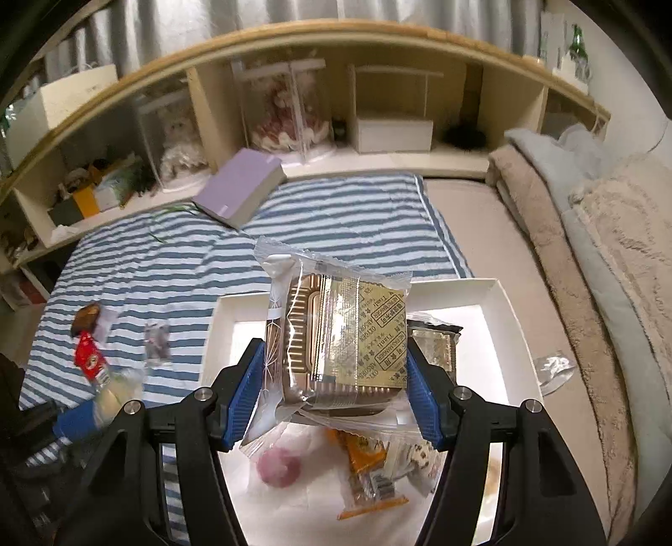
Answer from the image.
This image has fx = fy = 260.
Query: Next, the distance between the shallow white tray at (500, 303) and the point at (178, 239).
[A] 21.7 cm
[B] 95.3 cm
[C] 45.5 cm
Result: C
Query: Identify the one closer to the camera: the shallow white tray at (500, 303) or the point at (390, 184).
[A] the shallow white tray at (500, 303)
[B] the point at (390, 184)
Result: A
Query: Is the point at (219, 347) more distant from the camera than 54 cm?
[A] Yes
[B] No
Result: B
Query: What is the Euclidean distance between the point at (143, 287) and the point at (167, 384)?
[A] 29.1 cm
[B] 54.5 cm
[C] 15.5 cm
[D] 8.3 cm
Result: C
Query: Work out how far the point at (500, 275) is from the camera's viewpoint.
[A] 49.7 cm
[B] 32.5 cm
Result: B
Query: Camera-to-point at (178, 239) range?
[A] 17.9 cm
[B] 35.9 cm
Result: B
